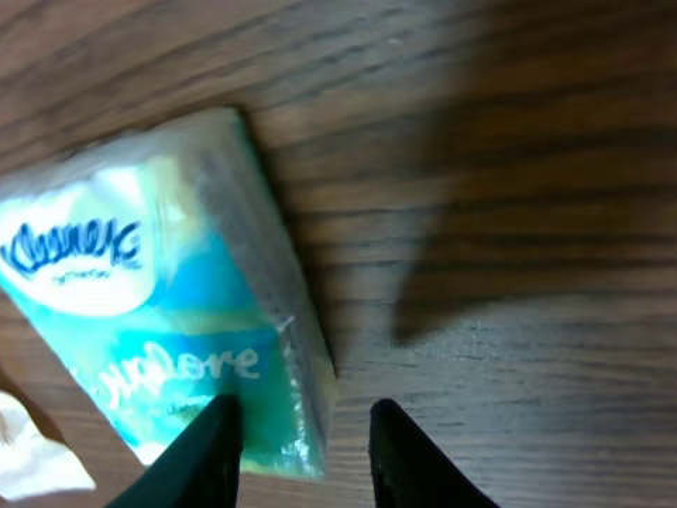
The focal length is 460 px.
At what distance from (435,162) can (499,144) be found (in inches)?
0.42

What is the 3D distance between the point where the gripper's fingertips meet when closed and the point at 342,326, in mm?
22

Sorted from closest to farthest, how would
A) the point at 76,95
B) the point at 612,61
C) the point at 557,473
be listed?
1. the point at 612,61
2. the point at 76,95
3. the point at 557,473

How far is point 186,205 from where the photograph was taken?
2.68 inches

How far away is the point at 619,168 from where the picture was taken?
0.246 ft

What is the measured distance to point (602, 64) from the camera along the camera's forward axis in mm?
68

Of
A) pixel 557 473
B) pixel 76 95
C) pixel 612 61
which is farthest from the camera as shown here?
pixel 557 473

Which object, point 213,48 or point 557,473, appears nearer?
point 213,48

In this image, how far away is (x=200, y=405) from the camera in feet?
0.288

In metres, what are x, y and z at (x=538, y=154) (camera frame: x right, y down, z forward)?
(0.032, -0.016, 0.077)

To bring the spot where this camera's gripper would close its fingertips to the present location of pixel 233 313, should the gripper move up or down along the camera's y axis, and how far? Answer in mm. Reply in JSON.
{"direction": "up", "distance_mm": 24}

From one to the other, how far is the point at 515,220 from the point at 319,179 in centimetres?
3.6

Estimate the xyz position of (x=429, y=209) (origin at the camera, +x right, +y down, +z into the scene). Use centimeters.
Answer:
(1.7, -0.8, 8.6)

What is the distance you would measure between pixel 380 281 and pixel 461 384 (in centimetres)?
3.3

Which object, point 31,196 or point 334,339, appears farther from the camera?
point 334,339

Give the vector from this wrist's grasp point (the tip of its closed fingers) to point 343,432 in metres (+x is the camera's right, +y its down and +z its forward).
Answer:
(0.008, 0.014, 0.031)

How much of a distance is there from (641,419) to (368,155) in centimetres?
8.0

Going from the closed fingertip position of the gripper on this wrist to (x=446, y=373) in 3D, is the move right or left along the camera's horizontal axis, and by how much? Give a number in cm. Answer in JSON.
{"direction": "right", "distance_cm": 3.1}

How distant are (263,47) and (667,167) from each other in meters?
0.067

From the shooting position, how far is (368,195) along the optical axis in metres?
0.087

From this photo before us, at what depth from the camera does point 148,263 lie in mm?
71

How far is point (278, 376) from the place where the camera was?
0.084 metres

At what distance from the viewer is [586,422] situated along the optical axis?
10.4 centimetres

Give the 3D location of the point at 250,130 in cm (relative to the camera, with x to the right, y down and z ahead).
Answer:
(-1.7, -2.3, 8.5)

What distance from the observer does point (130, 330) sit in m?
0.079
